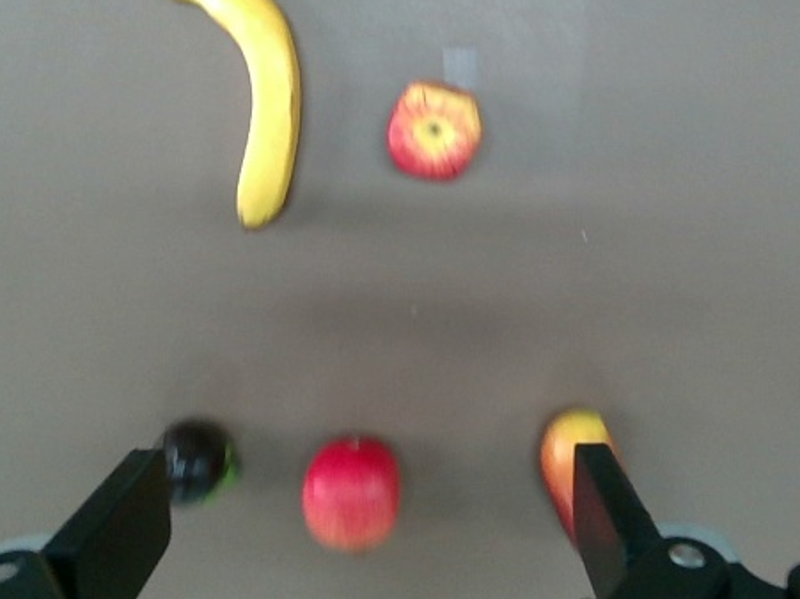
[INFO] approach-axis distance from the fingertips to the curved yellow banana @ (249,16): 13.4 inches
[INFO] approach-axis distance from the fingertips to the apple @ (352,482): 13.3 inches
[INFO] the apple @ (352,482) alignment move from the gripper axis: Left by 1.6 inches; down by 7.1 inches
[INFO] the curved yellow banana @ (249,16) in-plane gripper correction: Left by 4.4 inches; up by 6.5 inches
